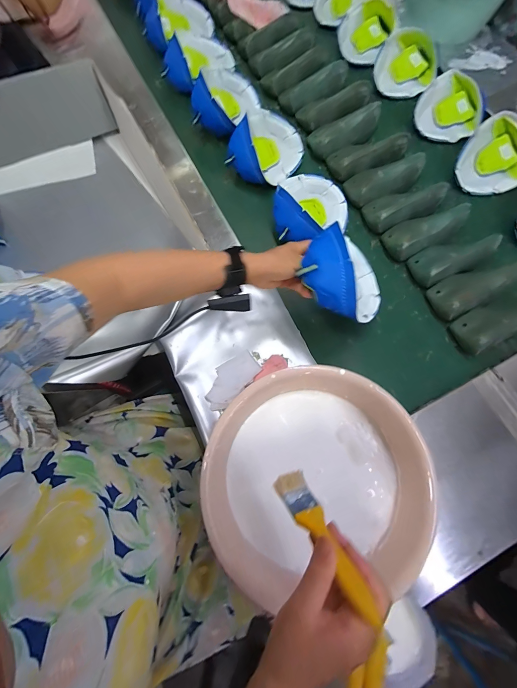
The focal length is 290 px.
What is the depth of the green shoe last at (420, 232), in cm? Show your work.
Opposite edges: (385, 250), (471, 208)
Real size ≈ 21.8 cm
Size in pixels = √((471 - 385)² + (250 - 208)²) = 96 px
Distance = focal length · real size / size in pixels = 290 · 21.8 / 96 = 65.9 cm
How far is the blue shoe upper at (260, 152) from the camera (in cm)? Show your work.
Opposite edges: (236, 127), (294, 172)
Real size ≈ 17.6 cm
Size in pixels = √((294 - 236)² + (172 - 127)²) = 73 px
Distance = focal length · real size / size in pixels = 290 · 17.6 / 73 = 69.9 cm
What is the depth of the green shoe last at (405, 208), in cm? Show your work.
Opposite edges: (365, 222), (450, 187)
Real size ≈ 21.6 cm
Size in pixels = √((450 - 365)² + (222 - 187)²) = 92 px
Distance = focal length · real size / size in pixels = 290 · 21.6 / 92 = 68.1 cm
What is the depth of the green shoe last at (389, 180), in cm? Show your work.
Opposite edges: (344, 193), (425, 162)
Real size ≈ 21.0 cm
Size in pixels = √((425 - 344)² + (193 - 162)²) = 87 px
Distance = focal length · real size / size in pixels = 290 · 21.0 / 87 = 70.0 cm
